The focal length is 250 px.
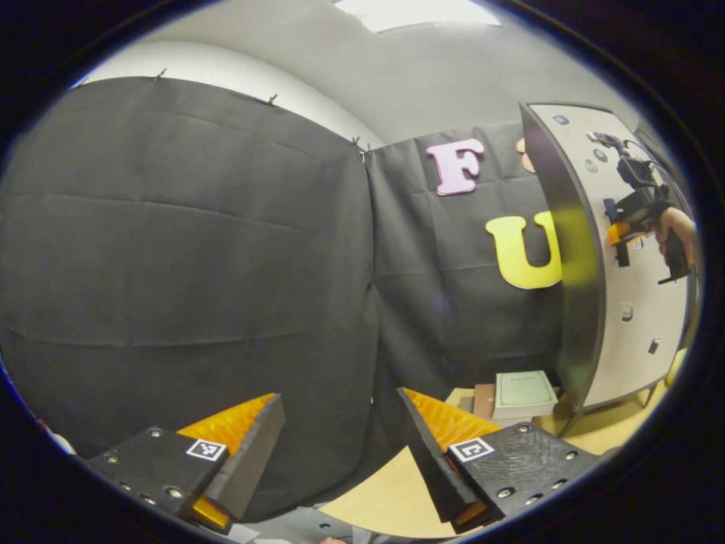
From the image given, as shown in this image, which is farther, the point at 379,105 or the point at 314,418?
the point at 379,105

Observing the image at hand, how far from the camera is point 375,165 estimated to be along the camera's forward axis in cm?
125.2

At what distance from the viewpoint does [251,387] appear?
1.839 ft

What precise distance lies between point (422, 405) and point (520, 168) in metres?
1.193

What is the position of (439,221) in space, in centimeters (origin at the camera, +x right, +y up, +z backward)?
(35.4, 26.1, -103.6)

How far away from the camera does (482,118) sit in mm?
1995

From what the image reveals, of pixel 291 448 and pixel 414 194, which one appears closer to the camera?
pixel 291 448

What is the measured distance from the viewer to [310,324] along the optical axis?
0.788 meters

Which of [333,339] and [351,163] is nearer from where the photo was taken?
[333,339]

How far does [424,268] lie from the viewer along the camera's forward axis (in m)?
1.036

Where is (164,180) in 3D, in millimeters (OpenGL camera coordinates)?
(-537, 295, -450)

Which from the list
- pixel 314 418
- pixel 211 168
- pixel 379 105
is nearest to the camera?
pixel 211 168

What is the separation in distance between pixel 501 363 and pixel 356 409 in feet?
2.110

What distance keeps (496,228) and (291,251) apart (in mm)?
820

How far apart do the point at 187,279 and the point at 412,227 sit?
0.934 meters

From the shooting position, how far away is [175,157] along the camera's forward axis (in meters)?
0.474

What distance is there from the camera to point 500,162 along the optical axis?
0.905 meters

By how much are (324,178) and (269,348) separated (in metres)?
0.823

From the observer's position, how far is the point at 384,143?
8.985ft

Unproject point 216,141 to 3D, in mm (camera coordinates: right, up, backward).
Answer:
(-477, 506, -588)

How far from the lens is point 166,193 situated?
458 mm

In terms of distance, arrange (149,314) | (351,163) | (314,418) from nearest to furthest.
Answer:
(149,314)
(314,418)
(351,163)

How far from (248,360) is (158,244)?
16.98 inches
